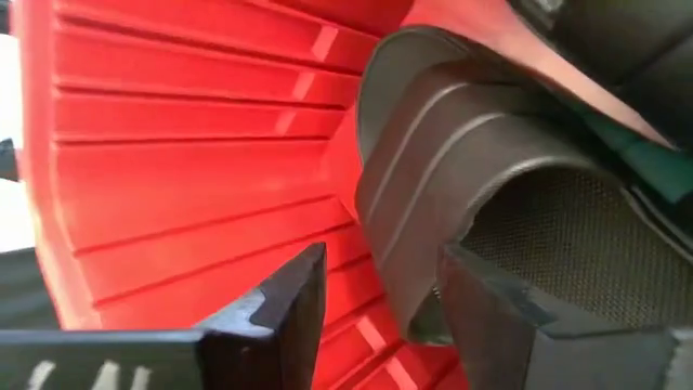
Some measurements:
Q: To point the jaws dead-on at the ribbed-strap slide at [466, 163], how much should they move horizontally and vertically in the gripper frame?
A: 2.5 centimeters right, 2.6 centimeters up
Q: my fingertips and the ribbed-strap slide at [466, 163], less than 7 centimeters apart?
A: yes
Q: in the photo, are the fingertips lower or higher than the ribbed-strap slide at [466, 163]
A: lower
